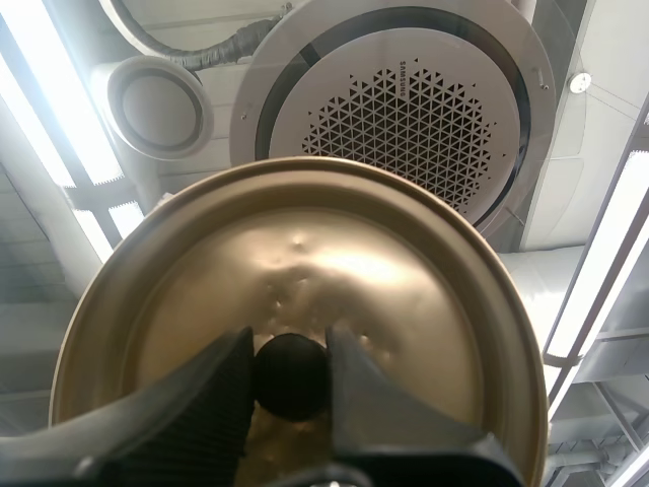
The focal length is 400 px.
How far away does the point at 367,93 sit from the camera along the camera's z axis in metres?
1.016

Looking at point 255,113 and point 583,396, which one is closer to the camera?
point 255,113

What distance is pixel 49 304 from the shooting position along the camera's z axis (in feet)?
6.651

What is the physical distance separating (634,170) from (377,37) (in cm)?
93.2

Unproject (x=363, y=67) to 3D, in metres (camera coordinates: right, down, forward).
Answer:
(0.079, -0.437, 0.980)

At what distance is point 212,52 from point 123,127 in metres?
0.340

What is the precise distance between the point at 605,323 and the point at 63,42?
2296 millimetres

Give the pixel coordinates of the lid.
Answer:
(305, 264)

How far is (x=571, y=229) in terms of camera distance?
6.136 feet

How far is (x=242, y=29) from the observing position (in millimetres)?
1092

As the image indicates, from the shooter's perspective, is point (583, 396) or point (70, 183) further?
point (583, 396)

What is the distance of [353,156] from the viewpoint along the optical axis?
3.666 ft

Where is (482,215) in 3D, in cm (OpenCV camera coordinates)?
(49.0, -8.8, 128.3)

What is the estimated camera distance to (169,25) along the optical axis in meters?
1.673

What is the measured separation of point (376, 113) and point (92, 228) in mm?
996

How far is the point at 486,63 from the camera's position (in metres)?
0.989

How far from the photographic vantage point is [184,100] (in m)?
1.110

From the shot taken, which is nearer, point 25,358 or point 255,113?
point 255,113
